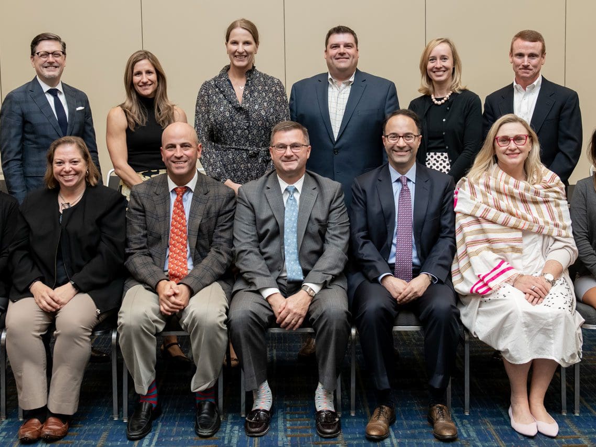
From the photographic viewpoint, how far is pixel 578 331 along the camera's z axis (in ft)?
8.59

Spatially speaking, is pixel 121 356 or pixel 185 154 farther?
pixel 121 356

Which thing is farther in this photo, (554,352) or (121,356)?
(121,356)

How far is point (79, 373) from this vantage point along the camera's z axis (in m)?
2.58

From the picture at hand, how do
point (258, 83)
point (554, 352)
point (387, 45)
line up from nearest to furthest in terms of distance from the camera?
point (554, 352) → point (258, 83) → point (387, 45)

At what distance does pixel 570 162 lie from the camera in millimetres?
3332

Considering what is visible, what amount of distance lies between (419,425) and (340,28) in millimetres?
1973

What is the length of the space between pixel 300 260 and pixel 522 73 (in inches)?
66.2

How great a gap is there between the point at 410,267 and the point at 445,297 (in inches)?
9.8

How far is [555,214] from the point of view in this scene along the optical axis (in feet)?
9.26

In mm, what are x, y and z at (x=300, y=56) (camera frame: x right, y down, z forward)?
(19, -1542, 5723)

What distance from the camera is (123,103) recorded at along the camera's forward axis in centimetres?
327

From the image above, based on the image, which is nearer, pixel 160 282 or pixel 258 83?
pixel 160 282

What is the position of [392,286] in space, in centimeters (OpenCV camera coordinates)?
(42, 28, 273)

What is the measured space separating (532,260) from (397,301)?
651 millimetres

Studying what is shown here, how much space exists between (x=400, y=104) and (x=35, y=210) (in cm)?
388

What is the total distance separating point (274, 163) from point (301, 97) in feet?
1.95

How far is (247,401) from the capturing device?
285 centimetres

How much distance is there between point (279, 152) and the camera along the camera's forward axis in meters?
2.83

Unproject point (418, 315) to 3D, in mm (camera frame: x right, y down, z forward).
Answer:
(523, 400, 2702)

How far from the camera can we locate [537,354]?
8.35 feet

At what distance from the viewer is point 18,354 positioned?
8.40 feet

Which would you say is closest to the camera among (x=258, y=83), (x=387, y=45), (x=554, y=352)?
(x=554, y=352)
